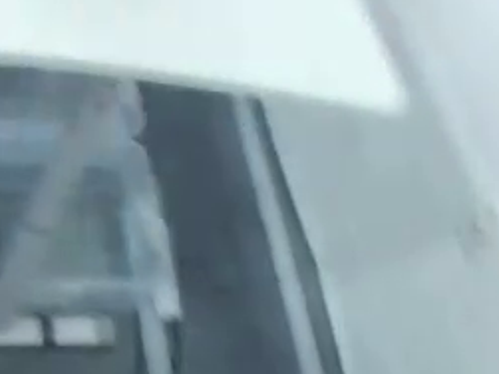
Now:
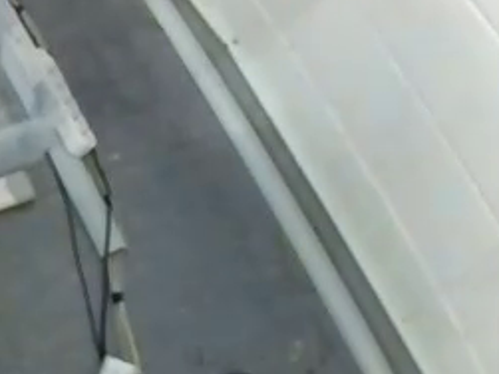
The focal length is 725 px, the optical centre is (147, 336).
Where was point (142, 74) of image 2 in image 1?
[236, 264]
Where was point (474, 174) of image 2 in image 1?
out of view
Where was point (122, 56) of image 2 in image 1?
[224, 242]
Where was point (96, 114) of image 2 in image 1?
[189, 289]
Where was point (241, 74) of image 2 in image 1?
[321, 292]
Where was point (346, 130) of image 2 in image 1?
[399, 372]
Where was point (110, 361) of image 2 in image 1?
out of view
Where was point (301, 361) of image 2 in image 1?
out of view
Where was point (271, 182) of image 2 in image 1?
out of view
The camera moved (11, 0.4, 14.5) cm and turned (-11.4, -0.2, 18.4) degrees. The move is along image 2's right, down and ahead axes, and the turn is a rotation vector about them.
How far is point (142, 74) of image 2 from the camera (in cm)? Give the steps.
In image 1: (236, 264)
Lens distortion: too large to triangulate
Estimated depth ≈ 148.9 cm
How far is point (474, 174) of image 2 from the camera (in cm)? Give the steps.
In image 1: out of view, so can't triangulate
Estimated depth ≈ 102.5 cm
